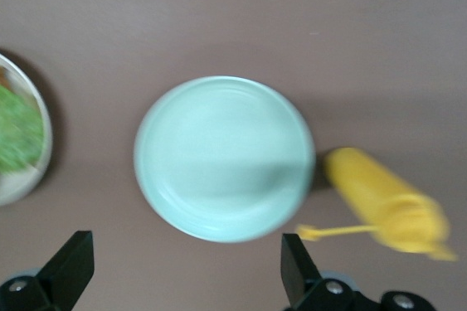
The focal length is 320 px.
If a spotlight crossed the photo starting at the right edge, would it light the yellow squeeze bottle @ [402, 217] after or before lighting the centre?
Answer:
before
Would lifting the yellow squeeze bottle @ [402, 217] straight up in the picture leave it on the right side of the image?
Answer:
yes
